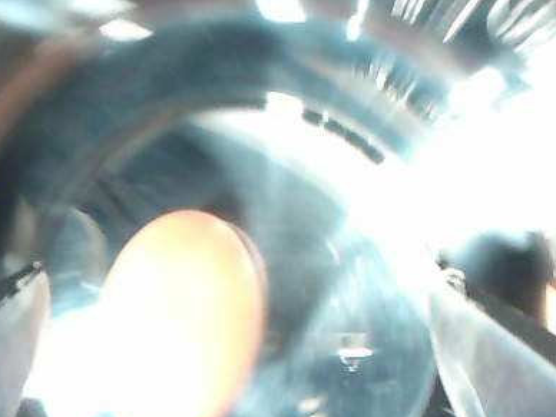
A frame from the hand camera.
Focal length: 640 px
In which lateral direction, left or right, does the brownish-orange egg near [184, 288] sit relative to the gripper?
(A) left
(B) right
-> A
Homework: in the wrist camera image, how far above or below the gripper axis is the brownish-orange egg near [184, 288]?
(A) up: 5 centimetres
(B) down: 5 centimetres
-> B
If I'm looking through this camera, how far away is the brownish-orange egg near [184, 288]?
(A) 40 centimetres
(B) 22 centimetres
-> B
